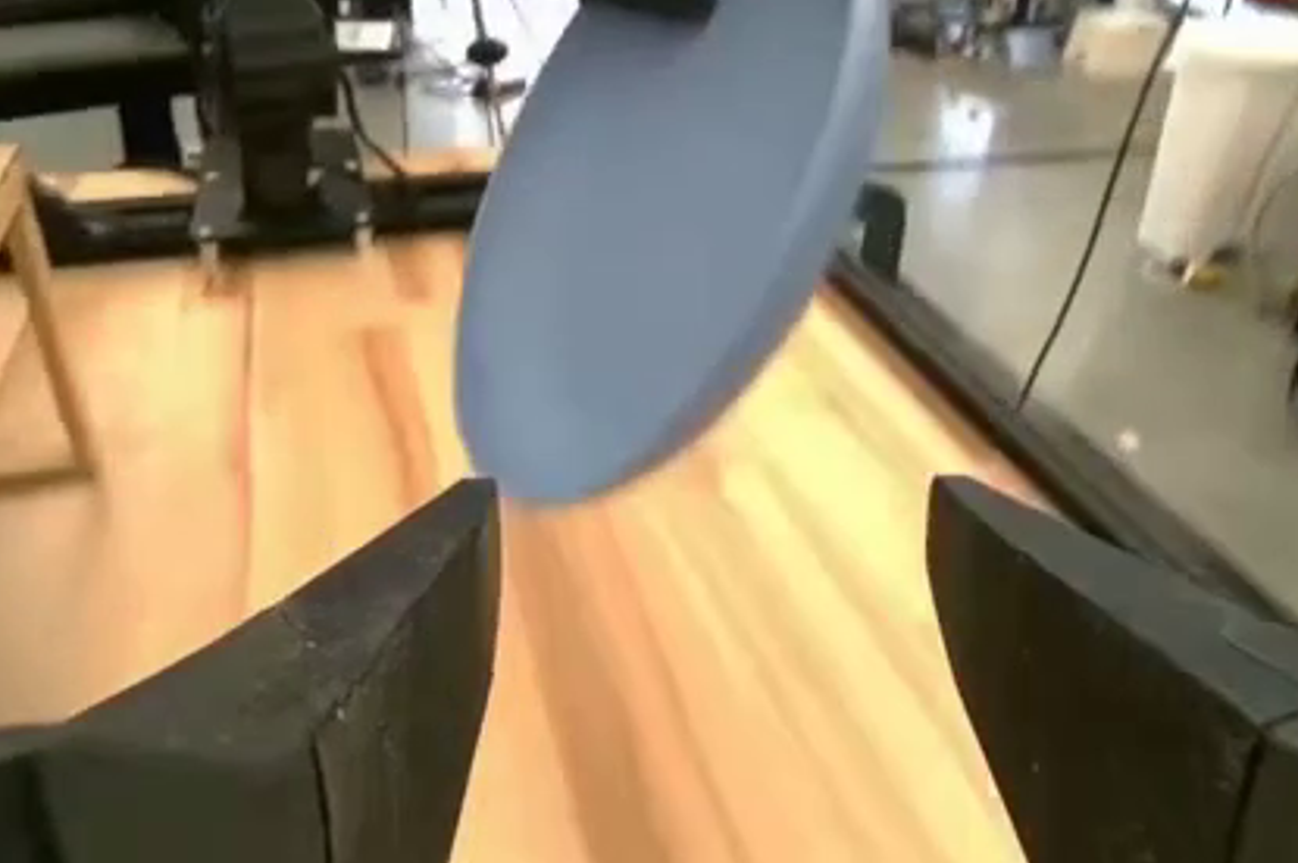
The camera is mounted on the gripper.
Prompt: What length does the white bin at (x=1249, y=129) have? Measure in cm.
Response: 75.2 centimetres

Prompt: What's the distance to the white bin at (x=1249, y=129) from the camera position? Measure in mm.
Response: 2628 millimetres

